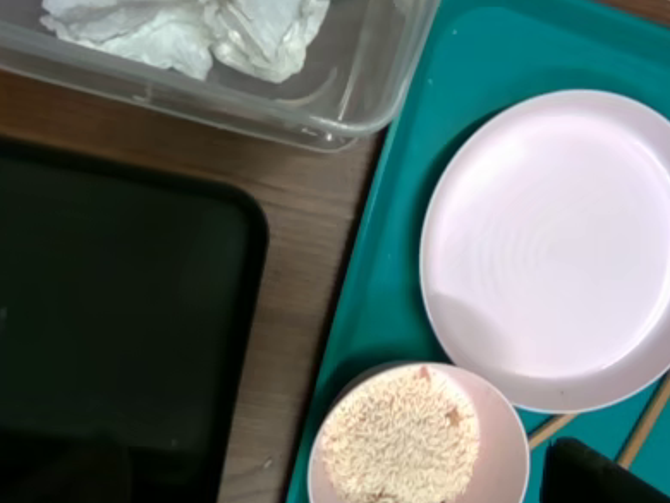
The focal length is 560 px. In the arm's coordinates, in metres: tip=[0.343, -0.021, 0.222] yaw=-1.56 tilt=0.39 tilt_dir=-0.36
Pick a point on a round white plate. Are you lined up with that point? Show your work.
Round white plate: pixel (571, 237)
Going straight down, the gripper lands at: (277, 284)
Gap right in the image ≈ 0.175 m
Gap up in the image ≈ 0.027 m
Image right, in the arm's axes = (cos(yaw), sin(yaw)) = (cos(-1.56), sin(-1.56)) = (0.011, -1.000)
Image up, in the arm's axes = (-sin(yaw), cos(yaw)) = (1.000, 0.011)
Move = gap right × image right + gap up × image up = 0.175 × (0.011, -1.000) + 0.027 × (1.000, 0.011) = (0.029, -0.175) m
New position = tip + move = (0.343, -0.021) + (0.029, -0.175) = (0.372, -0.196) m
Length of the move = √(0.029² + (-0.175)²) = 0.177 m
Lined up (within 0.02 m)? 0.177 ≥ 0.02, so no
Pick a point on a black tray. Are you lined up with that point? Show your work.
Black tray: pixel (24, 278)
Going straight down, the gripper lands at: (277, 284)
Gap right in the image ≈ -0.135 m
Gap up in the image ≈ 0.004 m
Image right, in the arm's axes = (cos(yaw), sin(yaw)) = (cos(-1.56), sin(-1.56)) = (0.011, -1.000)
Image up, in the arm's axes = (-sin(yaw), cos(yaw)) = (1.000, 0.011)
Move = gap right × image right + gap up × image up = -0.135 × (0.011, -1.000) + 0.004 × (1.000, 0.011) = (0.003, 0.135) m
New position = tip + move = (0.343, -0.021) + (0.003, 0.135) = (0.346, 0.114) m
Length of the move = √(0.003² + 0.135²) = 0.135 m
Lined up (within 0.02 m)? 0.135 ≥ 0.02, so no
